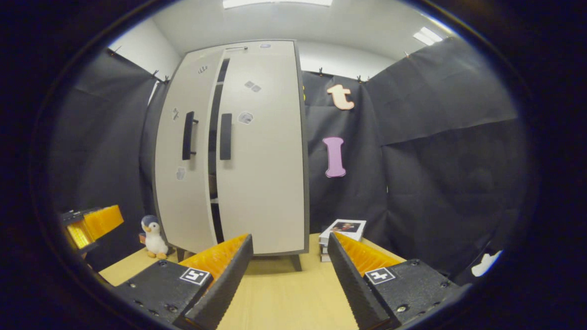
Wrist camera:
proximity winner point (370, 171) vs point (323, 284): point (323, 284)
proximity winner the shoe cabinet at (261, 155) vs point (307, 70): the shoe cabinet at (261, 155)
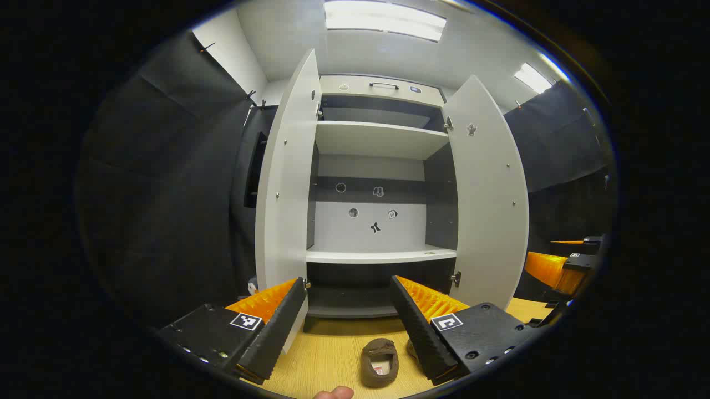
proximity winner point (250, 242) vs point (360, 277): point (360, 277)
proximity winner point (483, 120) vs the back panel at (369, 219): point (483, 120)
